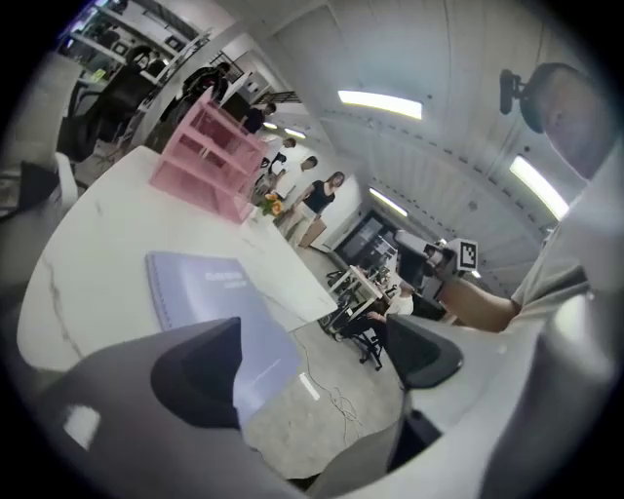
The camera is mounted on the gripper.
- The spot at (440, 213) further away than the spot at (338, 354)? Write 1 for yes and 0 for no.
- 1
- please estimate depth for the spot at (329, 171)
- 373 cm
- Which has the larger depth value, the spot at (348, 380) or the spot at (305, 201)?
- the spot at (305, 201)
- Can you tell how far the spot at (341, 337) is from the camera?
- 170 cm
- Range to the spot at (355, 341)?
- 194 cm
- If you stretched a string from the spot at (348, 380) straight to the spot at (355, 341), how long would it be?
- 79 cm
